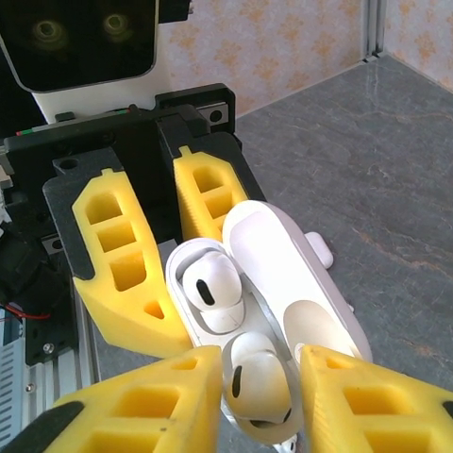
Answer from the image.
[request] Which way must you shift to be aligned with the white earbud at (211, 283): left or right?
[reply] left
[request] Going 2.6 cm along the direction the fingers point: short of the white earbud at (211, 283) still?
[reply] No.
